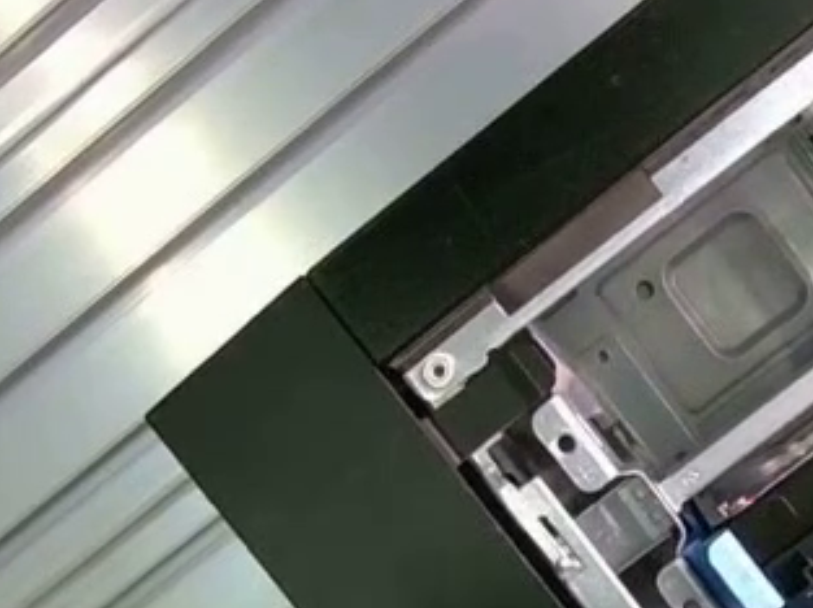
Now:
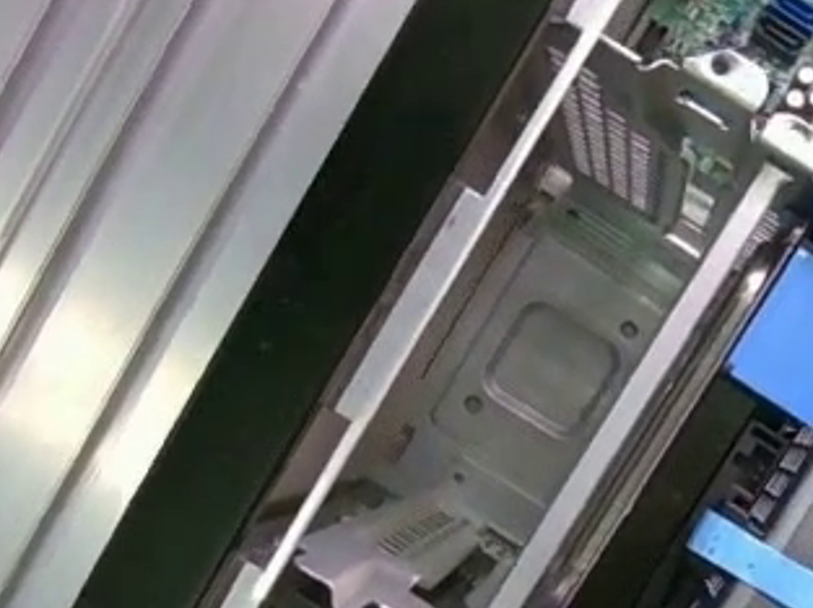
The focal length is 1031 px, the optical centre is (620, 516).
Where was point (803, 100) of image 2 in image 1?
out of view
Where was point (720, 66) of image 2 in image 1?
out of view
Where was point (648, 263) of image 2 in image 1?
out of view
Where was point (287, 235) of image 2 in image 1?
out of view
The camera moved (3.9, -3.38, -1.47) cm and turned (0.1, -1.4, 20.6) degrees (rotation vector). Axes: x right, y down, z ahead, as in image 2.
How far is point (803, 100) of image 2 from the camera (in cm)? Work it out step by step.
Same point in image 1: out of view, so can't triangulate
Depth by eye: about 31.3 cm
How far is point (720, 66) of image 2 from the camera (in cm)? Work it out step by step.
Same point in image 1: out of view, so can't triangulate
Depth by eye: about 18.0 cm
